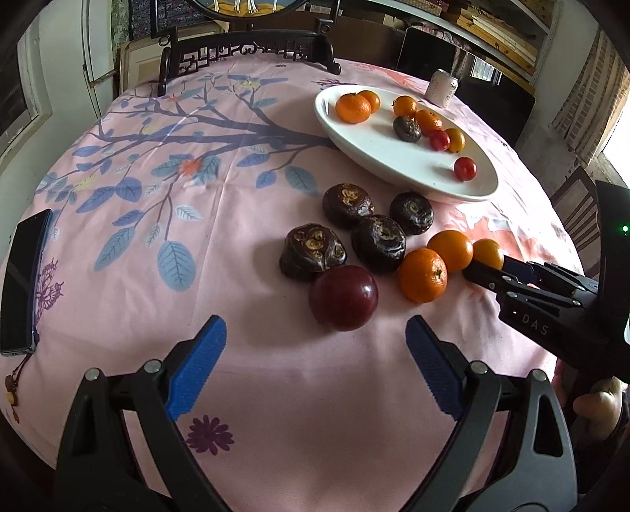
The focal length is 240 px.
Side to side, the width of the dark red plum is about 3.9 cm.
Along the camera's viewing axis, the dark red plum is 12.3 cm out.
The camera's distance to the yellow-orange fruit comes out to 16.7 cm.
